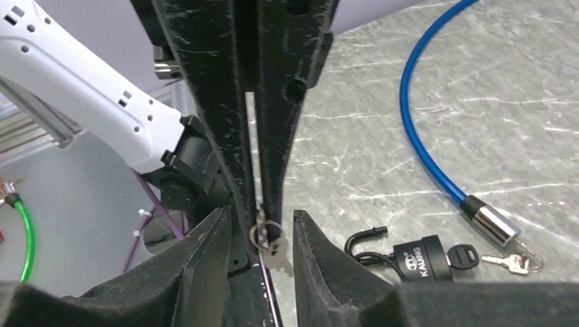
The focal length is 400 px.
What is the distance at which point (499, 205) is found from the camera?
442mm

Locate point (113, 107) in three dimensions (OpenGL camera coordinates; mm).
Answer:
(-161, 51, -357)

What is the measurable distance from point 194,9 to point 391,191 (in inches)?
16.23

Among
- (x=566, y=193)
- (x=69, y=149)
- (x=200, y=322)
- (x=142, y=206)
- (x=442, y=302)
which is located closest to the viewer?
(x=442, y=302)

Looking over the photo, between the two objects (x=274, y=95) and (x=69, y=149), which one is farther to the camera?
(x=69, y=149)

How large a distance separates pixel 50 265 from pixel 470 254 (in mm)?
539

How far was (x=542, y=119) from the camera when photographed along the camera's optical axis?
1.610 feet

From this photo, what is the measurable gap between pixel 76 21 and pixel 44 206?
0.291 m

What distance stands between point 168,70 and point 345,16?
570 millimetres

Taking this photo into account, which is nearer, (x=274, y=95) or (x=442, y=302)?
(x=442, y=302)

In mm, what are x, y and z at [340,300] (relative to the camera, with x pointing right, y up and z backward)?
(9, -24, -69)

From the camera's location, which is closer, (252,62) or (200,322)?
(200,322)

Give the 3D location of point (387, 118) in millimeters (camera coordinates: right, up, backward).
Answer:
(134, 61, -550)

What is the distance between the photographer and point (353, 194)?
49.5 centimetres

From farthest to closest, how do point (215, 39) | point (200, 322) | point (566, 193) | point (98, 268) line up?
point (98, 268)
point (566, 193)
point (215, 39)
point (200, 322)

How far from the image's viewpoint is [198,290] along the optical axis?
0.088 meters

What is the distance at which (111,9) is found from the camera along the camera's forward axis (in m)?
0.581

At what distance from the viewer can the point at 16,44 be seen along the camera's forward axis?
303mm

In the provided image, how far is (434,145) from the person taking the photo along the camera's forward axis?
1.664ft

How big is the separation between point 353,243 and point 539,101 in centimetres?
29.7

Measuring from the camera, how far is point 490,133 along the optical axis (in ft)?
1.633

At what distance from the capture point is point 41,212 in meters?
0.608

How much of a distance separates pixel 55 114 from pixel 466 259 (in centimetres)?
66.9
